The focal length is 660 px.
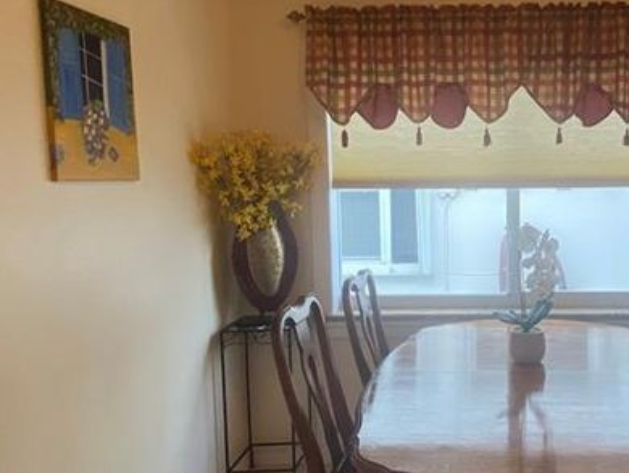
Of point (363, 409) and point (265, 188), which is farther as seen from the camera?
point (265, 188)

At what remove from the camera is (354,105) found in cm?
315

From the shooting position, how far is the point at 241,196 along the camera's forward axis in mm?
2995

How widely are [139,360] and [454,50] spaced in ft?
6.04

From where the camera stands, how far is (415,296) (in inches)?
134

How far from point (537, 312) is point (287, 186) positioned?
4.25 ft

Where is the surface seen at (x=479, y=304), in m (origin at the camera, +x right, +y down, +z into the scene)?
(0.87, 0.35, 3.31)

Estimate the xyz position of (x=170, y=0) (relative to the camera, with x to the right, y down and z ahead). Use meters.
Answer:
(-0.51, -0.92, 2.82)

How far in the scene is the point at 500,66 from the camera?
294 cm

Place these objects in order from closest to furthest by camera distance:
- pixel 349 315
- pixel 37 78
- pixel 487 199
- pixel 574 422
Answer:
pixel 574 422
pixel 37 78
pixel 349 315
pixel 487 199

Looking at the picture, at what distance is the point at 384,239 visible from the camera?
3.43 m

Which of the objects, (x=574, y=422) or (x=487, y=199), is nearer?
(x=574, y=422)

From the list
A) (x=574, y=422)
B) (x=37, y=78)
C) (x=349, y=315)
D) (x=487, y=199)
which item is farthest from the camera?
(x=487, y=199)

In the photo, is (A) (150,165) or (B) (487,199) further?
(B) (487,199)

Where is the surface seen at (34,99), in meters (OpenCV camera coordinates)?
(-0.71, -0.37, 2.07)

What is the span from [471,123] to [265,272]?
120cm

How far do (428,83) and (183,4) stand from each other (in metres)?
1.06

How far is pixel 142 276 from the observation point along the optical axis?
2565 millimetres

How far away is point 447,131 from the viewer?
3176 millimetres

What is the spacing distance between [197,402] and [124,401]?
0.58 m

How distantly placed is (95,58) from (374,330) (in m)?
1.47

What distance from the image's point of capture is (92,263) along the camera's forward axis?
2281 mm

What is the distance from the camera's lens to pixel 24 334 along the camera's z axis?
6.54ft
